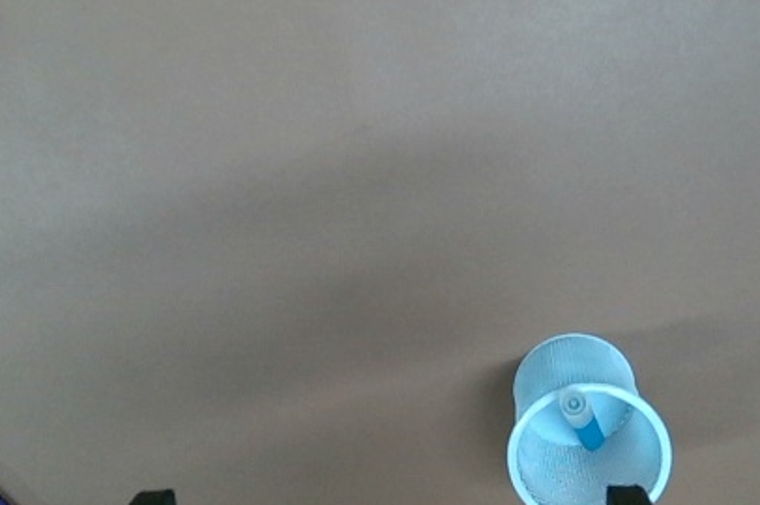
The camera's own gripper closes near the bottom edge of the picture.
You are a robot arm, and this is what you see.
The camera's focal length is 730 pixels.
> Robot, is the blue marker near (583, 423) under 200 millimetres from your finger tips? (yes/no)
No
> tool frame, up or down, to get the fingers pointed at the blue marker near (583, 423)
Down
